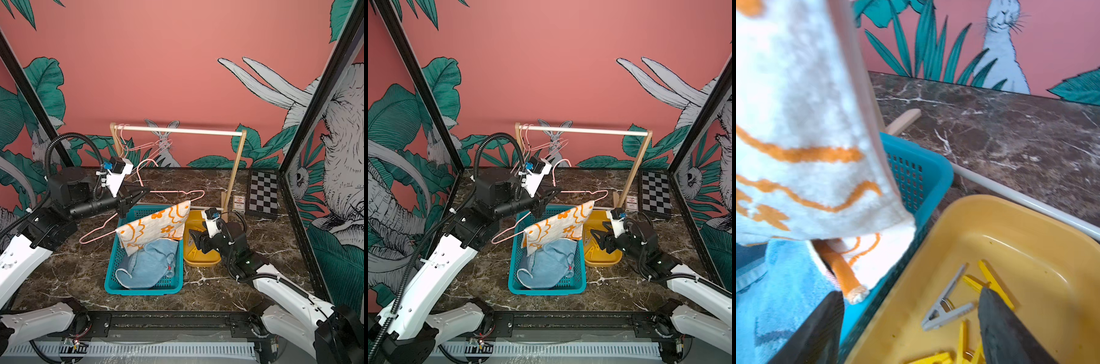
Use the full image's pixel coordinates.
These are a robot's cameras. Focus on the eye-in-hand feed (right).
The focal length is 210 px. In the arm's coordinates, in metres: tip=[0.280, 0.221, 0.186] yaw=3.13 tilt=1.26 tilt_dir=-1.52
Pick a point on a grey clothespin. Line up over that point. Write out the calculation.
Grey clothespin: pixel (945, 300)
Where the gripper would land: (939, 360)
Error right in the image ≈ 0.012 m
Error up in the image ≈ 0.049 m
Image right, in the arm's axes = (cos(yaw), sin(yaw)) = (cos(3.13), sin(3.13)) = (-1.000, 0.012)
Image up, in the arm's axes = (-sin(yaw), cos(yaw)) = (-0.012, -1.000)
Move = error right × image right + error up × image up = 0.012 × (-1.000, 0.012) + 0.049 × (-0.012, -1.000) = (-0.013, -0.049) m
New position = tip + move = (0.280, 0.221) + (-0.013, -0.049) = (0.267, 0.172) m
Distance to move = √((-0.013)² + (-0.049)²) = 0.051 m
Lined up before moving (within 0.02 m)? 0.051 ≥ 0.02, so no
